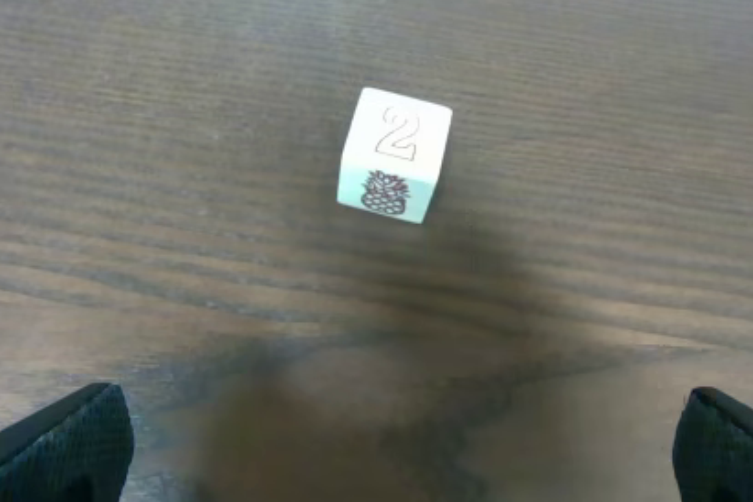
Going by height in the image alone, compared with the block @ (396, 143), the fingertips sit lower.
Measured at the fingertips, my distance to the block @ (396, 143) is 10.2 centimeters.
